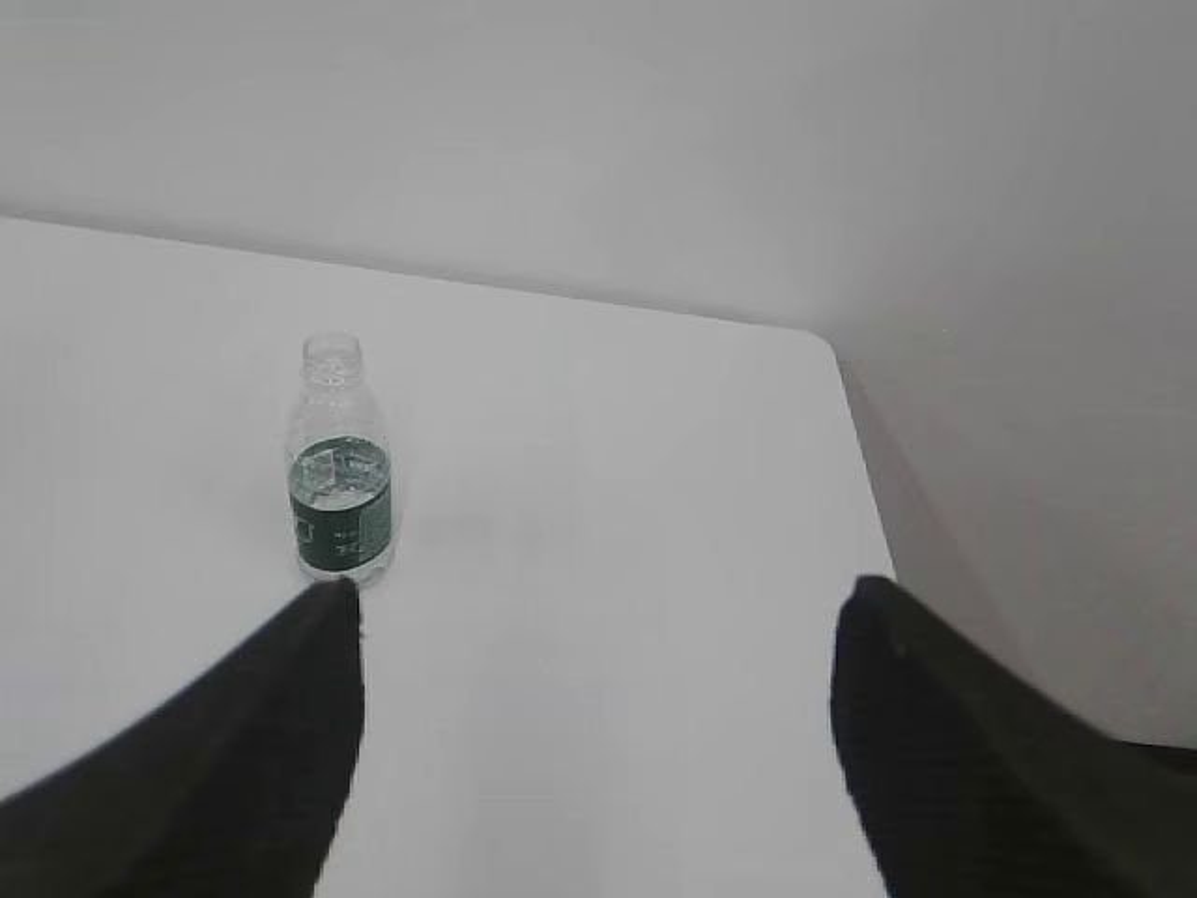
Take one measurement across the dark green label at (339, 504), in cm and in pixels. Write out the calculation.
True size ≈ 5.3 cm
Endpoints: (293, 507), (390, 501)
Size in pixels = √((390 − 293)² + (507 − 501)²) = 97 px
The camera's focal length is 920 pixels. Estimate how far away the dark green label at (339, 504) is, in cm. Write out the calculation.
Distance = focal length × true size / size in pixels = 920 × 5.3 / 97 = 50.3 cm
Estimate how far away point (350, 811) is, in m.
0.466
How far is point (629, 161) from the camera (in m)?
0.762
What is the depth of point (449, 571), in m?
0.586
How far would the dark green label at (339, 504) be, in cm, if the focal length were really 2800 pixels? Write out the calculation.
Distance = focal length × true size / size in pixels = 2800 × 5.3 / 97 = 153.0 cm
